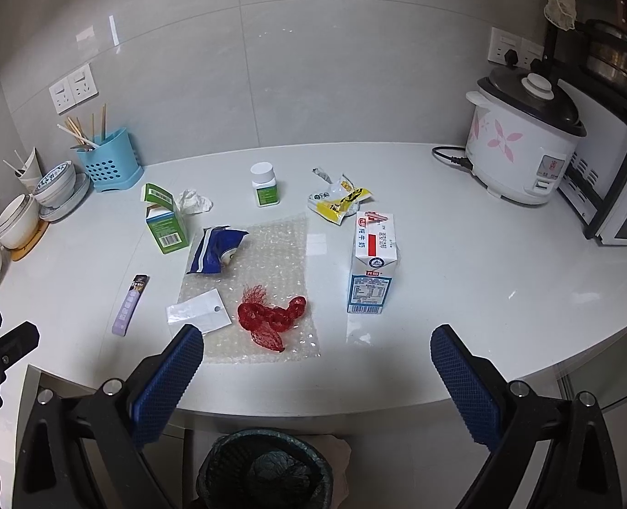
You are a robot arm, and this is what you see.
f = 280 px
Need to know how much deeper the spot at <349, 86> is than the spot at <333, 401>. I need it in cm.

Looks like 23.6 centimetres.

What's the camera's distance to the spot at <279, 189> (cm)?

It's roughly 50.6 centimetres from the lens.

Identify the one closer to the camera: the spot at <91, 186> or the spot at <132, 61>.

Looks like the spot at <132, 61>.

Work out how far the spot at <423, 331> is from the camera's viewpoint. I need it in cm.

That's 31.3 centimetres.

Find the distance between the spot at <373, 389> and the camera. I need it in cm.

27.3 centimetres or so.

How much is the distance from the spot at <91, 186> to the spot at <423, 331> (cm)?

Roughly 86.9 centimetres.

